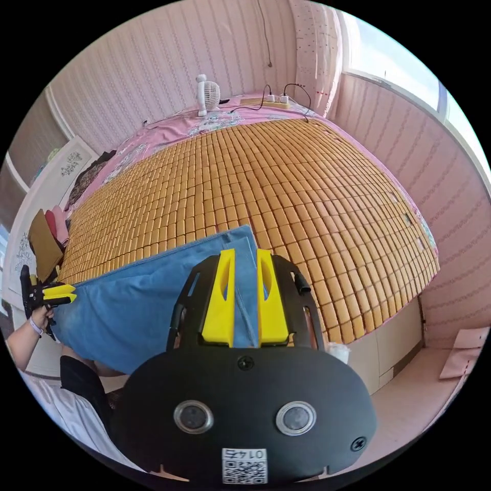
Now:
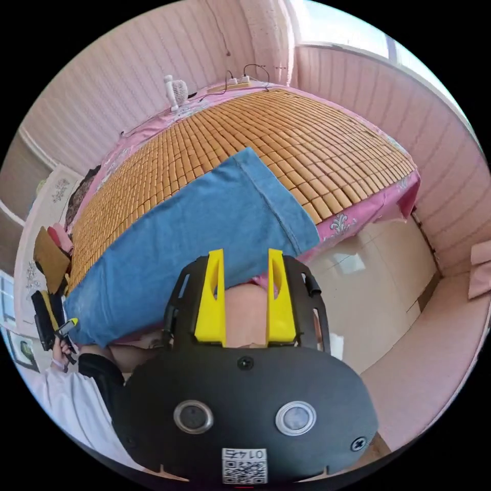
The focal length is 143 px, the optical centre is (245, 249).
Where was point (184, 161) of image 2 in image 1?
[197, 205]
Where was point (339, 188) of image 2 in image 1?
[359, 310]
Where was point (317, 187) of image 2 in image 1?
[338, 308]
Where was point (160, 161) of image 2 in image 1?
[170, 188]
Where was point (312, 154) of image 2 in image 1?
[347, 252]
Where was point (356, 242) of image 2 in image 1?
hidden
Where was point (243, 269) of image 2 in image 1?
hidden
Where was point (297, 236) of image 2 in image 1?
hidden
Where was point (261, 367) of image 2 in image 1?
on the gripper
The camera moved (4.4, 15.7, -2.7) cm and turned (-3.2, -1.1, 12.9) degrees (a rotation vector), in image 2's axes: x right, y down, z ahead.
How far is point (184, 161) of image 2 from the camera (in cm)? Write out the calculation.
Match in image 1: (197, 205)
Lens distortion: too large to triangulate
Depth by eye ≈ 33.9 cm
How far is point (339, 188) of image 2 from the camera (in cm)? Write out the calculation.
Match in image 1: (359, 310)
Lens distortion: too large to triangulate
Depth by eye ≈ 21.1 cm
